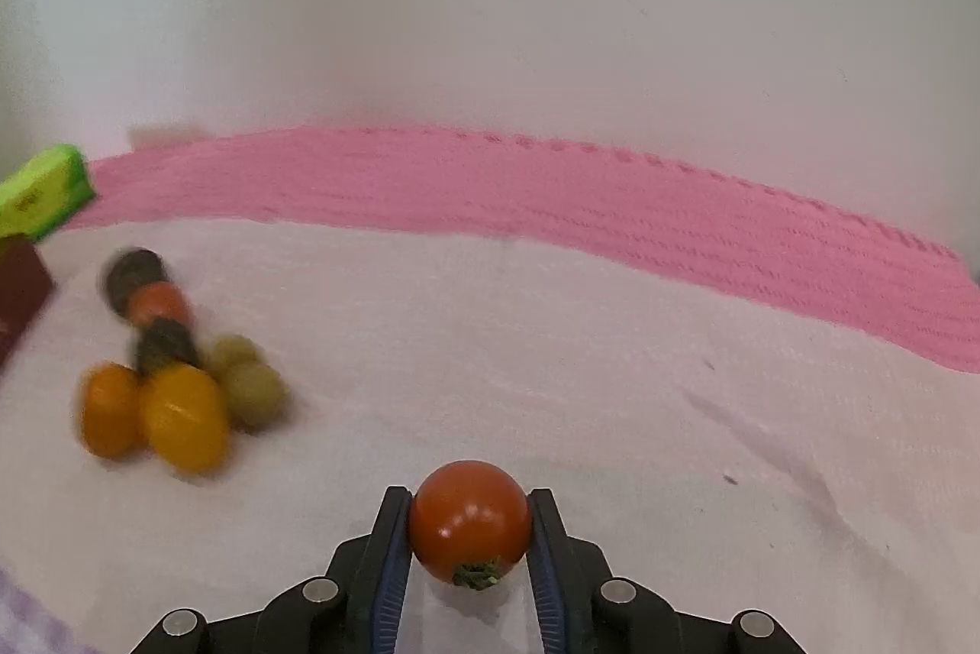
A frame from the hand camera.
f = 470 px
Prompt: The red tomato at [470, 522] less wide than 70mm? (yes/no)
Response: Yes.

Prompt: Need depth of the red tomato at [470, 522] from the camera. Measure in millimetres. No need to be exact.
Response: 101mm.

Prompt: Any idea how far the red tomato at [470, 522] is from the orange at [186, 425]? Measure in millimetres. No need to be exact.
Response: 109mm.

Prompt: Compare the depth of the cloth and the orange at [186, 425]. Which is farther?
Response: The cloth.

